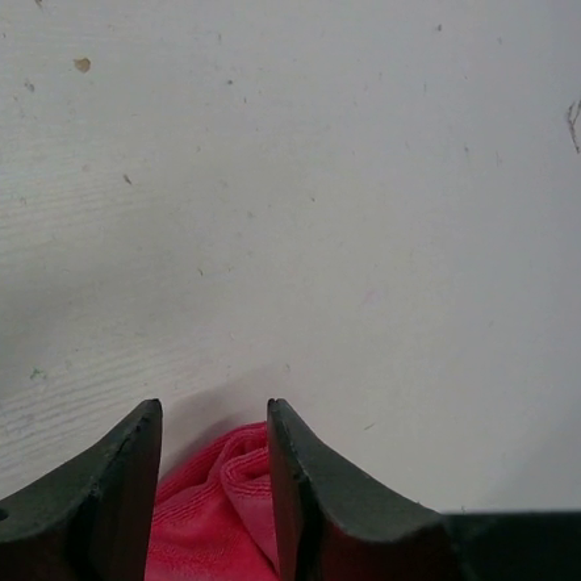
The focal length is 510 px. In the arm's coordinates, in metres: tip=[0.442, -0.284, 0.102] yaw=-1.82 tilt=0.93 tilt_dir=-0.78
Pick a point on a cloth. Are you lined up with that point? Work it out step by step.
Cloth: pixel (213, 565)
Going straight down, the gripper lands at: (108, 362)
Gap right in the picture ≈ 0.041 m
Gap up in the picture ≈ -0.096 m
Picture right, in the arm's axes = (cos(yaw), sin(yaw)) = (cos(-1.82), sin(-1.82)) = (-0.247, -0.969)
Picture up, in the arm's axes = (-sin(yaw), cos(yaw)) = (0.969, -0.247)
Move = gap right × picture right + gap up × picture up = 0.041 × (-0.247, -0.969) + (-0.096) × (0.969, -0.247) = (-0.103, -0.016) m
Target = tip + move = (0.442, -0.284) + (-0.103, -0.016) = (0.339, -0.300) m
Length of the move = √((-0.103)² + (-0.016)²) = 0.104 m
Lined up (within 0.02 m)? 0.104 ≥ 0.02, so no
